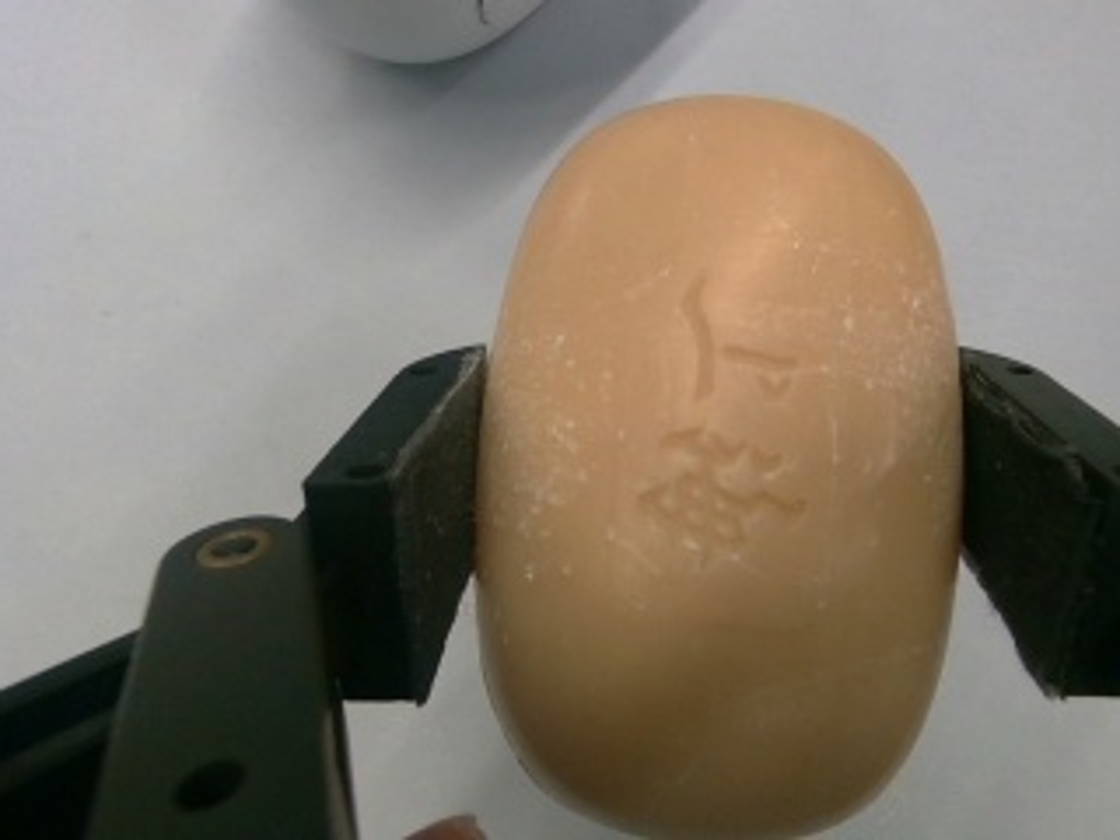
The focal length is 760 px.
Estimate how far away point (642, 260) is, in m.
0.080
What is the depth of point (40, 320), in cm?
18.3
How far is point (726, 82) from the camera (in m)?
0.202
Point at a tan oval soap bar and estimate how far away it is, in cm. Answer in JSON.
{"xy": [722, 446], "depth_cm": 7.4}
